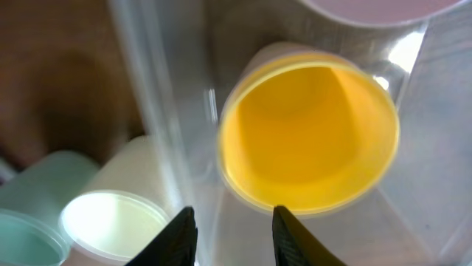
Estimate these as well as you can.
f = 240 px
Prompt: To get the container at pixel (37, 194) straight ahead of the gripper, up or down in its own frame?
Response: down

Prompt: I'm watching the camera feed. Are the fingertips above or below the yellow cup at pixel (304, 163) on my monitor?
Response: below

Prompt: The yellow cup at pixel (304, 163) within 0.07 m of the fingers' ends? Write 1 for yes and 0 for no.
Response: 1

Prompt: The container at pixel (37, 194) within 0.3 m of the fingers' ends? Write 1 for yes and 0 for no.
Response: 1

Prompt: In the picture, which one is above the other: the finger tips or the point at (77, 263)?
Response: the finger tips

